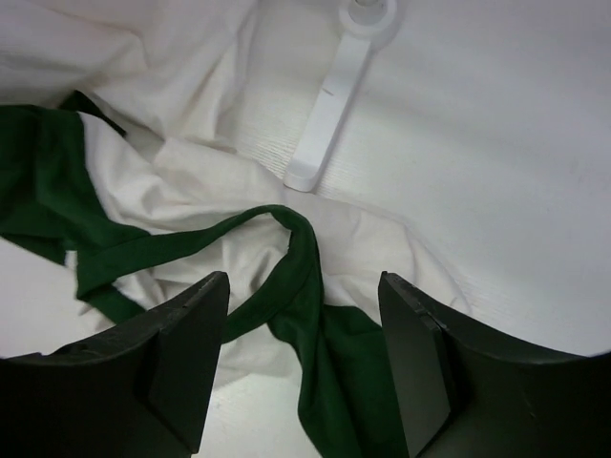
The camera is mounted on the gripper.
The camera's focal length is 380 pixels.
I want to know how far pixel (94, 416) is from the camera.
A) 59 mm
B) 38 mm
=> A
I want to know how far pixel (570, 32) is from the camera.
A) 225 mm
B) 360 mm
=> B
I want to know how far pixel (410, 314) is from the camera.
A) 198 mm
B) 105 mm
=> B
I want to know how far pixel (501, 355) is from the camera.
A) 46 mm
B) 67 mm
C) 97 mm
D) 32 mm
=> B
